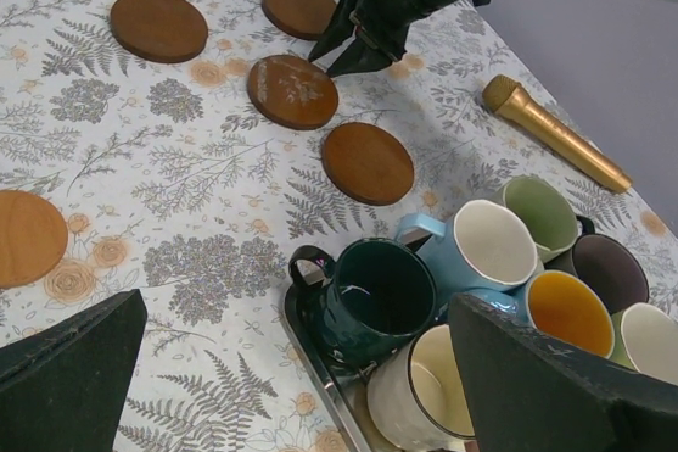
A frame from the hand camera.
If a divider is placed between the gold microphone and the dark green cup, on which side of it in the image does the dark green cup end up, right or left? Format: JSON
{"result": "left"}
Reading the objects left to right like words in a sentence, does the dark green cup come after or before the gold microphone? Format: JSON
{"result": "before"}
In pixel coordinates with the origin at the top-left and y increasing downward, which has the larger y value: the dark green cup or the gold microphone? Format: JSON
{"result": "the dark green cup"}
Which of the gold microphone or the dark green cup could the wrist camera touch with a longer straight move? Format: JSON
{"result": "the gold microphone"}
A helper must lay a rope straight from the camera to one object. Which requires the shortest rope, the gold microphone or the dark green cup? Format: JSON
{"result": "the dark green cup"}
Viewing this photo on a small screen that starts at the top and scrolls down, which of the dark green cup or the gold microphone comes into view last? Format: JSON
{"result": "the dark green cup"}
